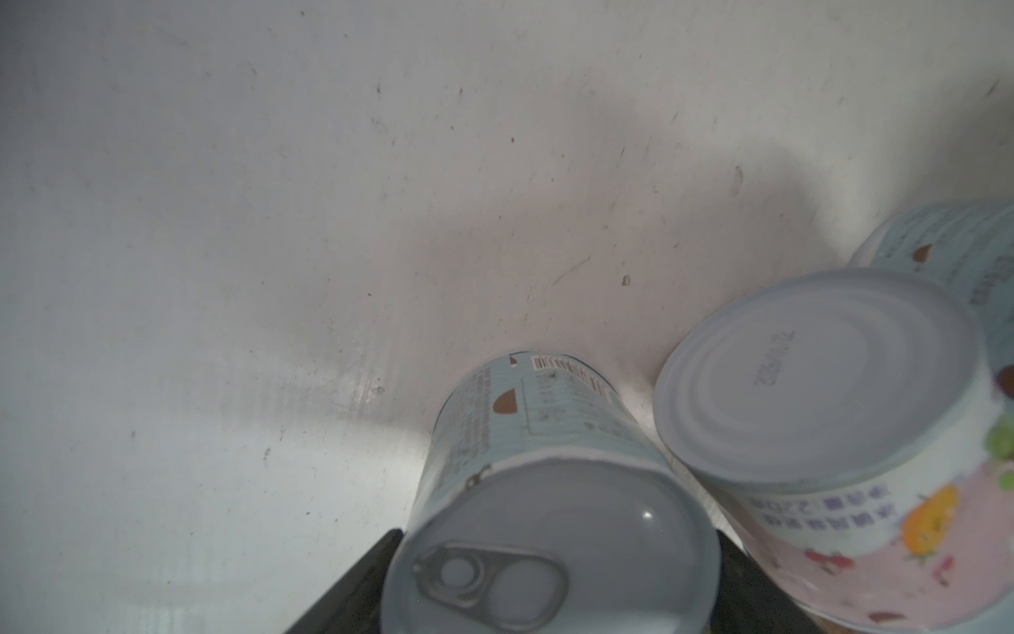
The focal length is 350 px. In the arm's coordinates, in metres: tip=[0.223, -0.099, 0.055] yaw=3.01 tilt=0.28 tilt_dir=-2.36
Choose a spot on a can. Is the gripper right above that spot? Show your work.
Can: pixel (829, 403)
Going straight down, the gripper lands at: (541, 549)
Gap right in the image ~ 0.067 m
Gap up in the image ~ 0.039 m
Image right, in the arm's axes = (cos(yaw), sin(yaw)) = (cos(3.01), sin(3.01)) = (-0.991, 0.131)
Image up, in the arm's axes = (-sin(yaw), cos(yaw)) = (-0.131, -0.991)
Move = gap right * image right + gap up * image up = 0.067 * (-0.991, 0.131) + 0.039 * (-0.131, -0.991) = (-0.072, -0.030) m
Target = tip + move = (0.223, -0.099) + (-0.072, -0.030) = (0.151, -0.129) m
Length of the move = sqrt((-0.072)**2 + (-0.030)**2) = 0.078 m
Lined up (within 0.02 m)? 0.078 >= 0.02, so no
